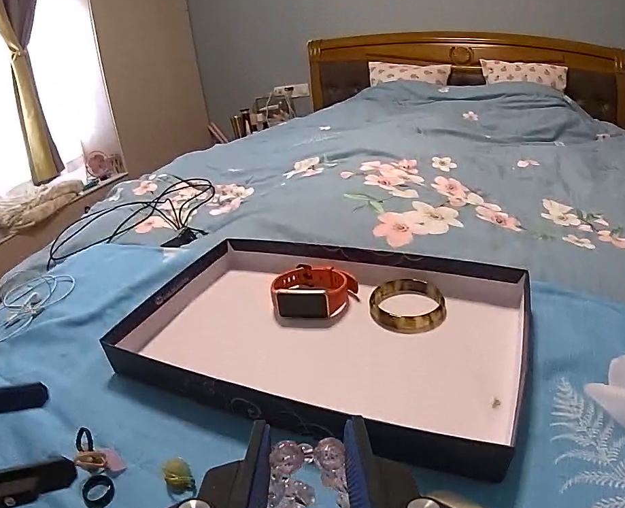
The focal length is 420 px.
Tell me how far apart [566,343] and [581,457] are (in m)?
0.103

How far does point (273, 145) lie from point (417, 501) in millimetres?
1379

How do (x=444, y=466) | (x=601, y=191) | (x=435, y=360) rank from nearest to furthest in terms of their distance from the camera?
(x=444, y=466) → (x=435, y=360) → (x=601, y=191)

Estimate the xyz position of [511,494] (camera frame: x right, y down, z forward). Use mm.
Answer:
(105, 119, 172)

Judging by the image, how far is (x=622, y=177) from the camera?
2.969ft

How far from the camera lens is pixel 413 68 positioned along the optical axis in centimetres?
198.3

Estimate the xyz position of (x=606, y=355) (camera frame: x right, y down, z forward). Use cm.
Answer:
(21.9, 6.4, 24.7)

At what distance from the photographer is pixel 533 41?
172.1cm

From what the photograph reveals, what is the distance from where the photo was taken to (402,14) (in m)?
2.055

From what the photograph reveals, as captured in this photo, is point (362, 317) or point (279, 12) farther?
point (279, 12)

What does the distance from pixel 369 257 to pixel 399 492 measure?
29.8cm

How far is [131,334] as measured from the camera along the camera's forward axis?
321mm

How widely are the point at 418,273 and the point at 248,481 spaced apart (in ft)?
0.969

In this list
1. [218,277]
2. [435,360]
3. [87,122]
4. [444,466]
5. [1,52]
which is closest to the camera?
[444,466]

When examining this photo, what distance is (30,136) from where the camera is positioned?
6.863 ft

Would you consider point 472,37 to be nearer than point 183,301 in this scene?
No

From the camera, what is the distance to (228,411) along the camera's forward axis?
9.86 inches

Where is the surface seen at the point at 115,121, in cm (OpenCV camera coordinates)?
(-120.3, -87.4, 231.8)

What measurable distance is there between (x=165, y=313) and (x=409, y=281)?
0.217 metres

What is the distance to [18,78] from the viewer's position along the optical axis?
6.324 feet

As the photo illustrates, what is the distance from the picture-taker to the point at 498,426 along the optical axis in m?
0.214

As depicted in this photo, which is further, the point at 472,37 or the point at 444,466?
the point at 472,37

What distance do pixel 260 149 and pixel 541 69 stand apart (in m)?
1.408
